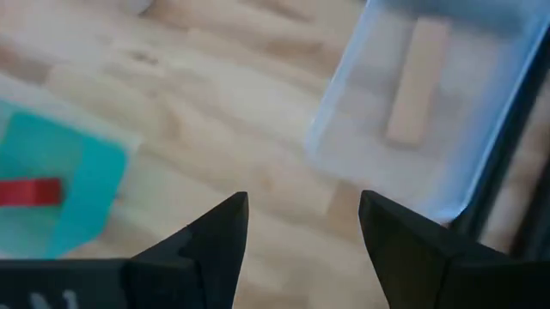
Width of the pale wood bar at (x=417, y=81) please. [cm] -> Approx. 3.2 centimeters
What would the pale wood bar at (x=417, y=81) measure tip to tip in cm? -> Approx. 12.6 centimeters
What depth would a depth sensor at the camera report for the pale wood bar at (x=417, y=81) in cm? -> Approx. 27.1 centimeters
